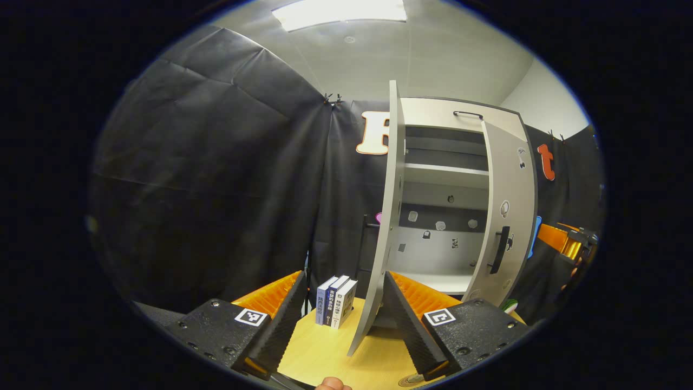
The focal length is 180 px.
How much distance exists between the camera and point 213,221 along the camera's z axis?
399mm

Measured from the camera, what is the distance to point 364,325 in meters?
0.259

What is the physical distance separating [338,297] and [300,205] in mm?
482

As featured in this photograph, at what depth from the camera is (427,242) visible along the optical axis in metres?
0.683

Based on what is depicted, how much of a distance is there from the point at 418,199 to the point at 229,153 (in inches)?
30.00

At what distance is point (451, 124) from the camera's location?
44.5cm

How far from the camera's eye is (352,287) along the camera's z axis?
60.4cm

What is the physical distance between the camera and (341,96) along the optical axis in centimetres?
103.1

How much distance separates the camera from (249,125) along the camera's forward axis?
1.596 ft

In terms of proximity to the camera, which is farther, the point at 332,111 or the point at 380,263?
the point at 332,111

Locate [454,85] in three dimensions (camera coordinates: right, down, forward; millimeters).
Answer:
(1319, -1547, 1342)

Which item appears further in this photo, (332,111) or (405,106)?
(332,111)

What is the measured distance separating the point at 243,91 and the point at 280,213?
565 mm

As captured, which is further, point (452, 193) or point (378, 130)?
point (378, 130)

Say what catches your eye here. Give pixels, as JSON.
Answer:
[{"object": "bright ceiling light", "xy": [338, 10]}, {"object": "wooden table", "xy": [325, 352]}]

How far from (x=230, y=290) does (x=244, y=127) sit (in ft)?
2.118

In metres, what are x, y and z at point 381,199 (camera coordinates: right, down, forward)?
(0.178, 0.011, 0.838)

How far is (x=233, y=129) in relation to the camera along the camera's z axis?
42.7 centimetres
